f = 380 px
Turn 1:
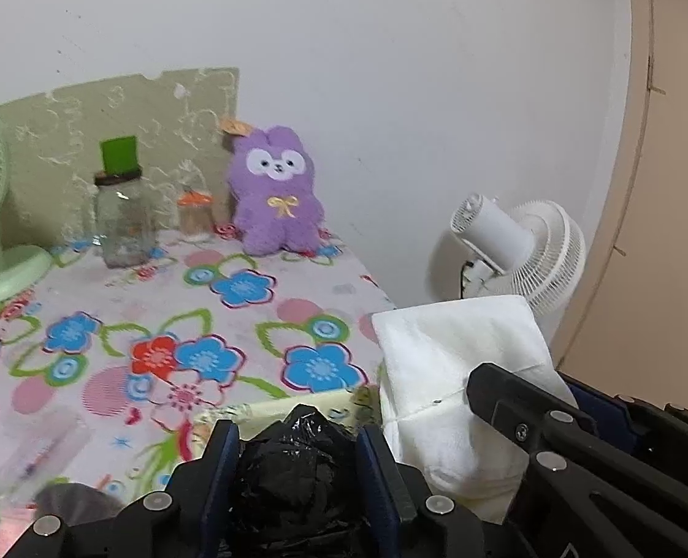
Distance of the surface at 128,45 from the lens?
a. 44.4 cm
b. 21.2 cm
a
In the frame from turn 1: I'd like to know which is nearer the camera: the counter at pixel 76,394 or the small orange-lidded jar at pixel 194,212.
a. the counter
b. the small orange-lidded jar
a
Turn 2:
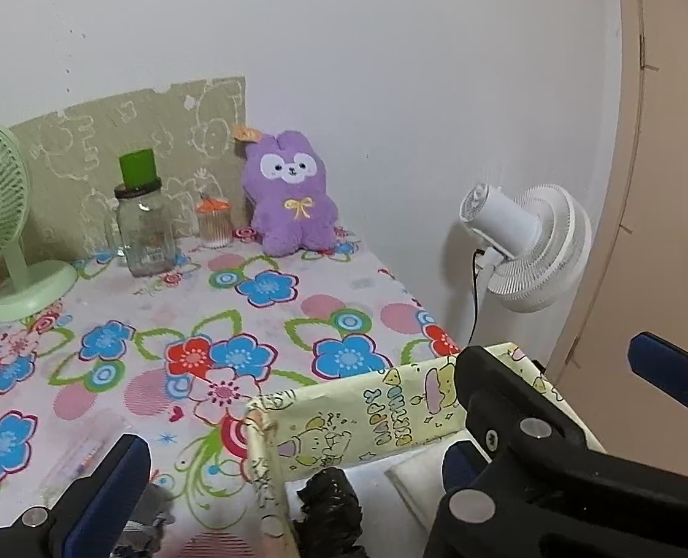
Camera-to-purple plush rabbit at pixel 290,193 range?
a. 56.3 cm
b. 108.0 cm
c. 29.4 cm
a
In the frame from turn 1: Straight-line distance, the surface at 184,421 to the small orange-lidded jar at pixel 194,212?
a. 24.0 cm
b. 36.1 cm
b
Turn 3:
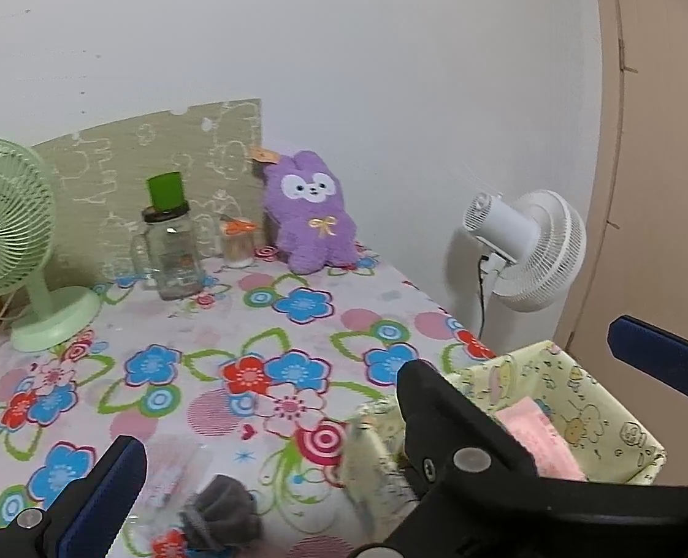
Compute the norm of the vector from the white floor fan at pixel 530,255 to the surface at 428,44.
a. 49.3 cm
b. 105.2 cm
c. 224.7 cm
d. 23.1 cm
a
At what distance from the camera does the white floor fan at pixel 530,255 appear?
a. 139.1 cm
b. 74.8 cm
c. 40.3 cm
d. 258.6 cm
b
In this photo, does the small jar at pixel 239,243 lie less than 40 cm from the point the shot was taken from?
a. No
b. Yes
a
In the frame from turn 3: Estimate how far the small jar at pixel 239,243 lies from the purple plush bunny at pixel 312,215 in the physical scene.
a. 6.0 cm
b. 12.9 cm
b
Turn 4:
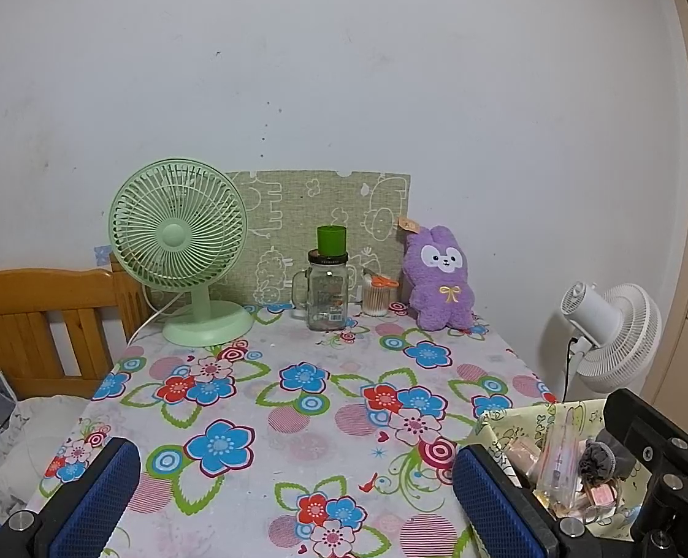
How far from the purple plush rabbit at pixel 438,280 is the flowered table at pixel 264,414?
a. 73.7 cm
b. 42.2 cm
b
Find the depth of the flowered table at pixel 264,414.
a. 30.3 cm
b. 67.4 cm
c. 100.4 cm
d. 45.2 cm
d
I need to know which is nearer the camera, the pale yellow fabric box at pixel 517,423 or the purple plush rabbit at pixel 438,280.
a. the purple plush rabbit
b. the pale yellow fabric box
b
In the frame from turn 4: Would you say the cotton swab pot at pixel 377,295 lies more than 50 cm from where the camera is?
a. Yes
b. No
a
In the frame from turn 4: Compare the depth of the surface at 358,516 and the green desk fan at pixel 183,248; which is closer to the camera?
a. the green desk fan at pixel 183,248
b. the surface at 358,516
b
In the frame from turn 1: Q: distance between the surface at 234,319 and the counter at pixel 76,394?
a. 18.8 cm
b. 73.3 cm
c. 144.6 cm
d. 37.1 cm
a
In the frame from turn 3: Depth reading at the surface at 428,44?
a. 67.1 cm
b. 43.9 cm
a
